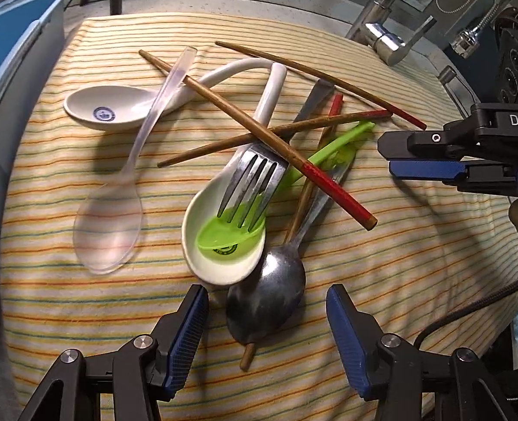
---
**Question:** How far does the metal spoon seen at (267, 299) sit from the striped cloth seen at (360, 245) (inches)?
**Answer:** 3.1 in.

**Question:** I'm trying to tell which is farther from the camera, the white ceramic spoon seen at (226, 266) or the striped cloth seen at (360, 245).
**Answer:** The striped cloth.

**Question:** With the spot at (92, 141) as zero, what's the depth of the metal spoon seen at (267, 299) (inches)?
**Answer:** -1.0 in.

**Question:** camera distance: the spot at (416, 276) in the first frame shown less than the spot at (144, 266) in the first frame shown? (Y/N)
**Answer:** N.

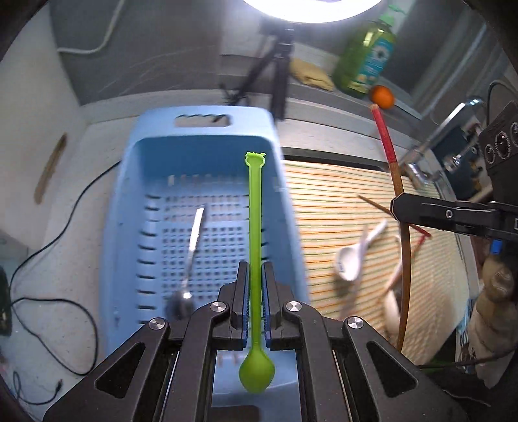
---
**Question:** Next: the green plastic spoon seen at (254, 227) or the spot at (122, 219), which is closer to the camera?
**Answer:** The green plastic spoon seen at (254, 227).

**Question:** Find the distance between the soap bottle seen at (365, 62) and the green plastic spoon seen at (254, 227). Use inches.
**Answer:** 17.1 in.

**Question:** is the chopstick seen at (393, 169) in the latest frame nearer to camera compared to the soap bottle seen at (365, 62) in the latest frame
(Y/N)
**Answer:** Y.

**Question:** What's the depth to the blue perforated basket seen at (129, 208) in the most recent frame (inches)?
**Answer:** 7.3 in.

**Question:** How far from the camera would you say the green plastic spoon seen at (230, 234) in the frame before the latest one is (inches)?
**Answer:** 5.1 in.

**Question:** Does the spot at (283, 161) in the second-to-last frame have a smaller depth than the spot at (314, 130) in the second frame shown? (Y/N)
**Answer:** Y.

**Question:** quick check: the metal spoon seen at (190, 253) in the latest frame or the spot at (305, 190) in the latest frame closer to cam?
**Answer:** The metal spoon seen at (190, 253) in the latest frame.

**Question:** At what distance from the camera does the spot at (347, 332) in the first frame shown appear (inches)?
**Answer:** 3.2 in.

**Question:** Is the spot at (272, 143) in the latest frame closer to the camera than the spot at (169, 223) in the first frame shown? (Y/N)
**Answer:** N.

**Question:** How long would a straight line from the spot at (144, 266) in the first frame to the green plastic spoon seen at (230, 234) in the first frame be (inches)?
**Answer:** 1.8 in.

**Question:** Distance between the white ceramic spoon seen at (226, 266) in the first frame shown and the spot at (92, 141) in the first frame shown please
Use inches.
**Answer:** 4.5 in.

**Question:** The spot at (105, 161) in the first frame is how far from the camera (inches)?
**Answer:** 5.4 in.

